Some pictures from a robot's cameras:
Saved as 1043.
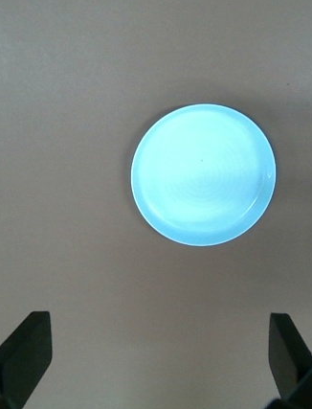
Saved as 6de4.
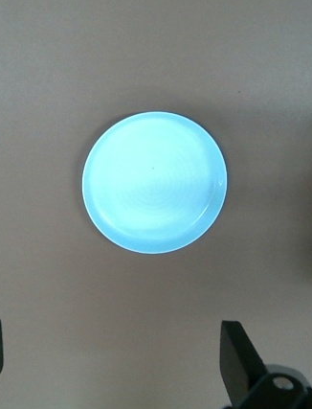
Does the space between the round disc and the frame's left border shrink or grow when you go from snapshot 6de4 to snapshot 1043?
Grow
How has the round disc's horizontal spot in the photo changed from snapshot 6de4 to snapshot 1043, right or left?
Right
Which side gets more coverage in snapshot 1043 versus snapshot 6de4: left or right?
Left
